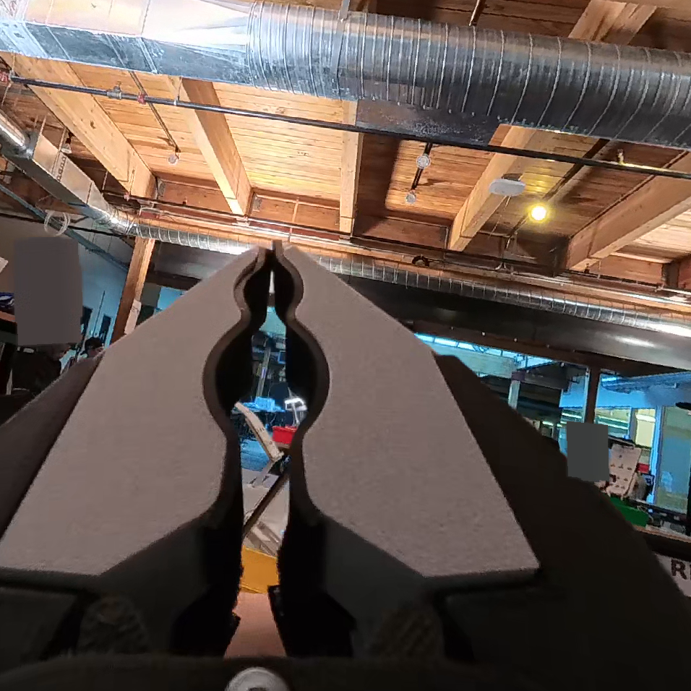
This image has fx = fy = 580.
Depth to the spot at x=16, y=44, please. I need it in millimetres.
2696 millimetres

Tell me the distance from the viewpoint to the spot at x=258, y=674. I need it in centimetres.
5.4 centimetres

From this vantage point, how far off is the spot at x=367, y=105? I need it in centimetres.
287.3 centimetres

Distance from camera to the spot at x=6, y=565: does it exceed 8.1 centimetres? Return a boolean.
false

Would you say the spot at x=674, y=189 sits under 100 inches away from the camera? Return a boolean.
false

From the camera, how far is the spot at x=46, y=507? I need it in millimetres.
69 millimetres

